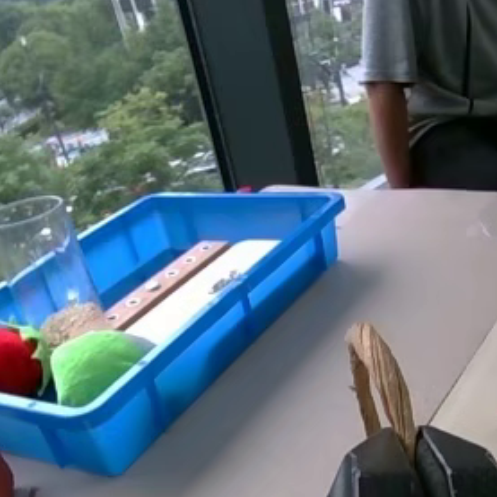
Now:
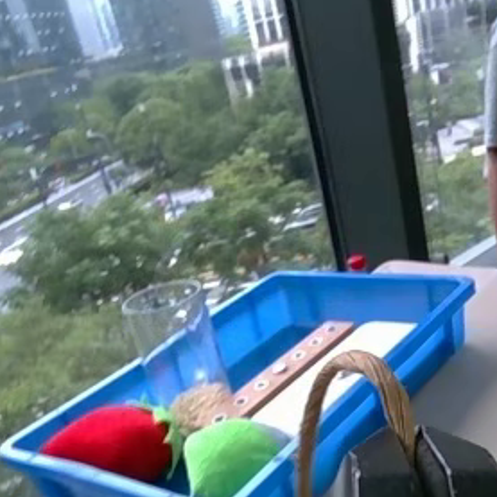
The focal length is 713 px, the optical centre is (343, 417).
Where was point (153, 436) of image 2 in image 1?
[20, 352]
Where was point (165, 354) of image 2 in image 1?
[33, 276]
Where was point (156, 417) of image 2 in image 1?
[24, 334]
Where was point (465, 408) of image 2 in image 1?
[335, 318]
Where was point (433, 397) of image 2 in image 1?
[305, 309]
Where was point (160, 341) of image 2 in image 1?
[26, 263]
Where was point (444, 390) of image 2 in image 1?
[316, 304]
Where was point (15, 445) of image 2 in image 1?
out of view
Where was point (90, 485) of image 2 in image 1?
out of view
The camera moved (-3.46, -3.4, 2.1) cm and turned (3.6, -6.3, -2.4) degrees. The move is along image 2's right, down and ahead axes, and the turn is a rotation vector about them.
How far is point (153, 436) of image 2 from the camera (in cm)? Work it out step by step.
Same point in image 1: (20, 352)
Lens distortion: small
With the camera's turn undone = (20, 352) rotated by (-3.6, 6.3, 2.4) degrees = (113, 388)
Parallax in y = 388 - 436 = -48 px
Pixels from centre = 388 - 417 = -29 px
Depth = (focal length * move down - pixels from centre * move ahead) / parallax = (713 * (-3.4) - (-29) * 2.1) / (-48) = (-2424.2 - (-60.9)) / (-48) = -2363.3 / (-48) = 49.2 cm
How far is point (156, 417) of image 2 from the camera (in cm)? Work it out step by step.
Same point in image 1: (24, 334)
Lens distortion: small
With the camera's turn undone = (24, 334) rotated by (-3.6, 6.3, 2.4) degrees = (118, 371)
Parallax in y = 371 - 417 = -46 px
Pixels from centre = 371 - 417 = -46 px
Depth = (focal length * move down - pixels from centre * move ahead) / parallax = (713 * (-3.4) - (-46) * 2.1) / (-46) = (-2424.2 - (-96.6)) / (-46) = -2327.6 / (-46) = 50.6 cm
